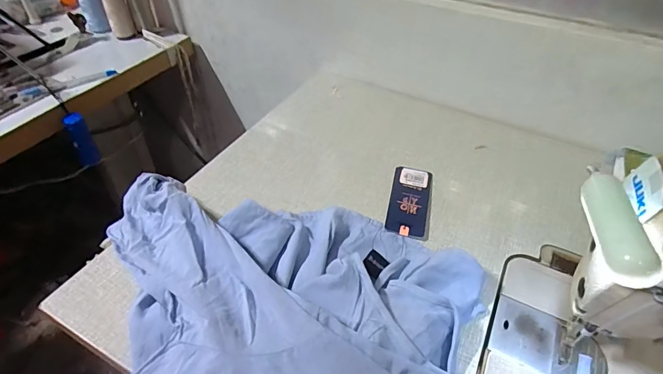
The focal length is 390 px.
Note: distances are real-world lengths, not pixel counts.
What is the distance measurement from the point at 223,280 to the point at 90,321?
4.95 inches

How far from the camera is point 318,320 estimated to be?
1.062ft

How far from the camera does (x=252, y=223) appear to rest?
42.3 cm

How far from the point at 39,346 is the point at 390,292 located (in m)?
1.161

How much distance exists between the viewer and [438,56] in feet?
2.013

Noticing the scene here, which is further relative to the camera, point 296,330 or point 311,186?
point 311,186

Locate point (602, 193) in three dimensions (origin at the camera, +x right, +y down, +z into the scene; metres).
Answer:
(0.164, 0.004, 0.236)

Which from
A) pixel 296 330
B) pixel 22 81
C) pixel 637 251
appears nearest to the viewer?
pixel 637 251

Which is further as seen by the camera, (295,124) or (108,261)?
(295,124)

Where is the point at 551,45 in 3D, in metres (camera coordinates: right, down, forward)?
(0.291, -0.188, 0.516)

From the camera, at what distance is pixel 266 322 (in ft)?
1.080

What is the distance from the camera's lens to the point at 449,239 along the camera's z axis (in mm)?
444

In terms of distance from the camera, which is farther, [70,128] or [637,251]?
[70,128]

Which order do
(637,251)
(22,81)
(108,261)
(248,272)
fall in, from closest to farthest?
(637,251)
(248,272)
(108,261)
(22,81)

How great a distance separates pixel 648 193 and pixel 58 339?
1360 mm

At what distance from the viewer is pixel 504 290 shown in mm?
399

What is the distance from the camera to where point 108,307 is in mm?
370

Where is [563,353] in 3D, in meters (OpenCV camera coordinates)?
(0.208, 0.150, 0.350)

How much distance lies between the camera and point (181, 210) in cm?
41.1

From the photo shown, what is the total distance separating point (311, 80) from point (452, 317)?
1.584 feet

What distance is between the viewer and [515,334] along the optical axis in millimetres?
366

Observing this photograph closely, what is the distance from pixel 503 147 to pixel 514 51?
0.441 ft

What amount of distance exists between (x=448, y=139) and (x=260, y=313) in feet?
1.245
